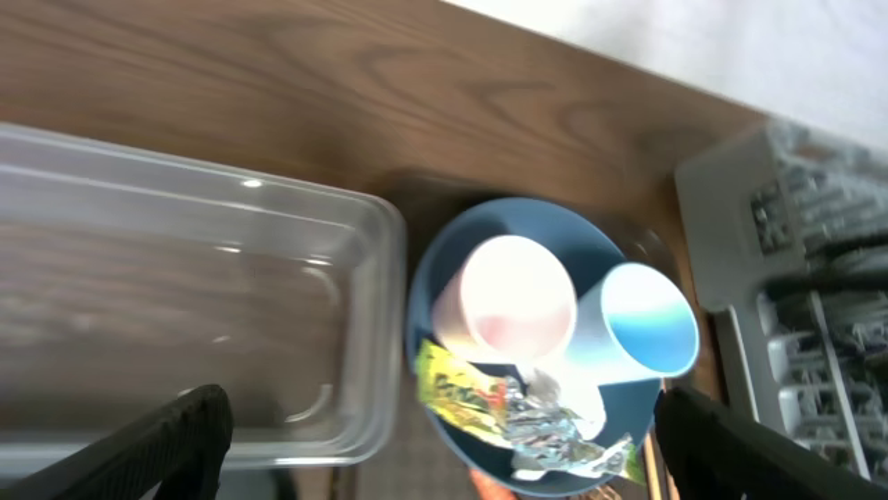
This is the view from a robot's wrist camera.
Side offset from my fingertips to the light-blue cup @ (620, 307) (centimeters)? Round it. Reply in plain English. The left-right offset of the light-blue cup @ (620, 307) with respect to the end effector is 13 centimeters right.
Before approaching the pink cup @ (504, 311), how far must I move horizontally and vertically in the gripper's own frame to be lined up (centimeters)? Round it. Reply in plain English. In the end effector's frame, pointing the fingers straight at the pink cup @ (504, 311) calls for a shift of 3 centimeters right and 8 centimeters down.
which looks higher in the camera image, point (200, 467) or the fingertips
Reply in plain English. The fingertips are higher in the camera image.
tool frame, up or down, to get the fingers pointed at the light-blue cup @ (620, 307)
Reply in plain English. In the tool frame, the vertical direction toward the light-blue cup @ (620, 307) is down.
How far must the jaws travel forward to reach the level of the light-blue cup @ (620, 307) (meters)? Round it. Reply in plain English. Along where the gripper points, the separation between its tips and the light-blue cup @ (620, 307) is 0.20 meters.
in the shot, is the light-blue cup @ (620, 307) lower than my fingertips No.
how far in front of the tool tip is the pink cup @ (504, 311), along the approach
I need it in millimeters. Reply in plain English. The axial distance from the jaws to the pink cup @ (504, 311) is 155 millimeters.
